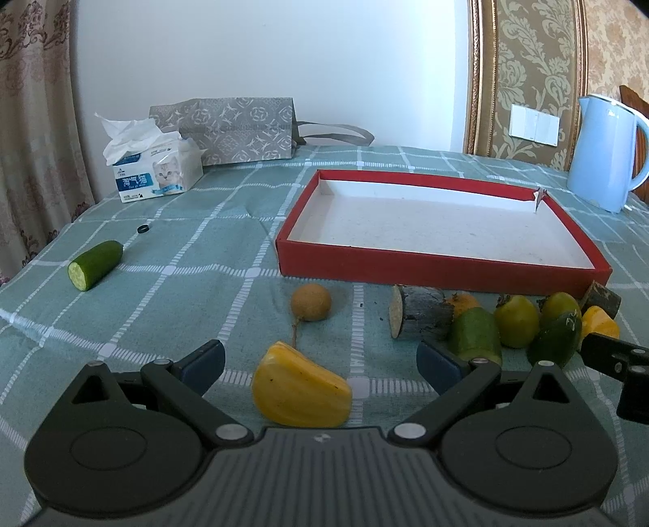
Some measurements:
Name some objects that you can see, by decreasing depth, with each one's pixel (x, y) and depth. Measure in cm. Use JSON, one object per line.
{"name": "white wall switch", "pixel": [529, 124], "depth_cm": 60.7}
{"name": "gray patterned bag", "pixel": [230, 130], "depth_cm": 50.2}
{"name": "tissue pack", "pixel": [174, 167], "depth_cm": 40.6}
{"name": "red and white tray", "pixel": [444, 232], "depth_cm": 30.6}
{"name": "cut green cucumber", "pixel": [91, 266], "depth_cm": 23.7}
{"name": "yellow fruit piece", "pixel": [462, 302], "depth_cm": 18.4}
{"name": "wood log piece", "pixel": [413, 311], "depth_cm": 17.6}
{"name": "cut green cucumber", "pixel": [474, 334], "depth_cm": 15.6}
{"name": "yellow fruit piece", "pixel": [289, 388], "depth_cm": 13.6}

